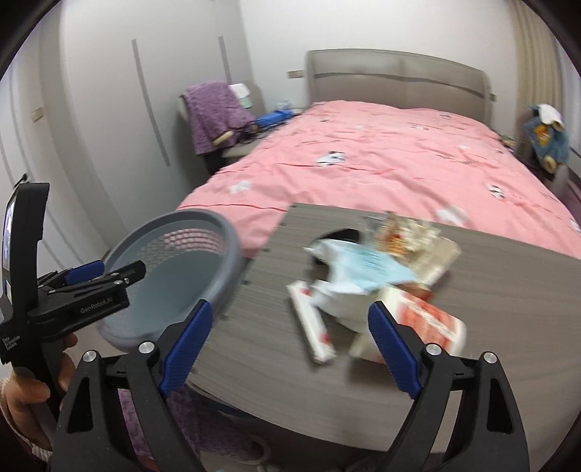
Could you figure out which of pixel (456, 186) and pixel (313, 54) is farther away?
Pixel (313, 54), I'd say.
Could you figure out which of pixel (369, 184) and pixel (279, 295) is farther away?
Pixel (369, 184), I'd say.
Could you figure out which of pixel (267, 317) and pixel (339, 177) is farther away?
Pixel (339, 177), I'd say.
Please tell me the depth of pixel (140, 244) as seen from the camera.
The camera is 35.9 cm from pixel (140, 244).
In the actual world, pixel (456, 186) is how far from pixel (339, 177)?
I get 34.2 cm.
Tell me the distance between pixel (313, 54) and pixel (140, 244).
The distance is about 228.8 cm.
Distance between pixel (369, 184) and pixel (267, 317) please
I'd say 45.2 cm.
